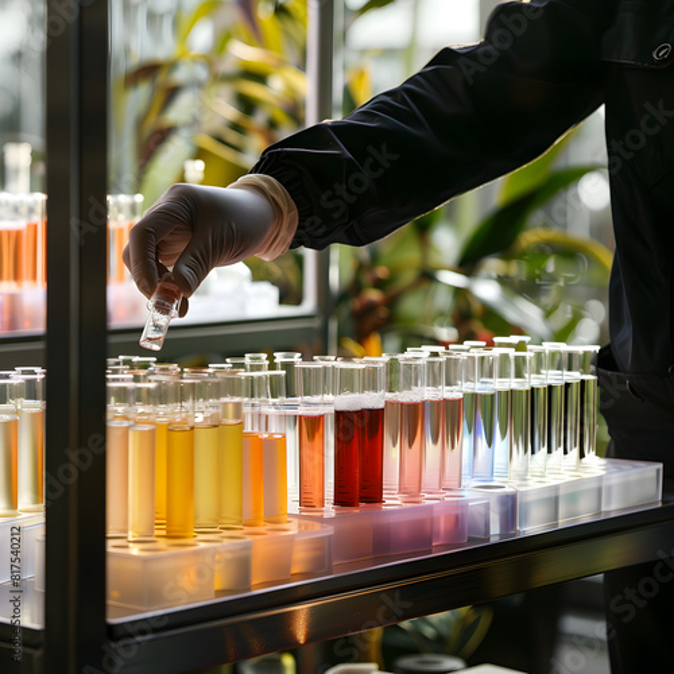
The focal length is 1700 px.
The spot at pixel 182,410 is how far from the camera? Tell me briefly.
Roughly 1.42 m from the viewpoint.
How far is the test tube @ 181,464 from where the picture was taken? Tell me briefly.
Looks like 1.40 m.
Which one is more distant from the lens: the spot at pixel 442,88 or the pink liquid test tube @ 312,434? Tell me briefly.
It's the spot at pixel 442,88.
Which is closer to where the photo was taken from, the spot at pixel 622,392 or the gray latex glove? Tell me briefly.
The gray latex glove is the nearer one.
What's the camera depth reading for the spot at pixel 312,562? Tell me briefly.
The spot at pixel 312,562 sits about 1.41 m away.
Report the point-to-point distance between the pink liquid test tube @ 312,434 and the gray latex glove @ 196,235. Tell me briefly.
I get 0.21 m.
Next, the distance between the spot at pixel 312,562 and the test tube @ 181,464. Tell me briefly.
I'd say 0.14 m.
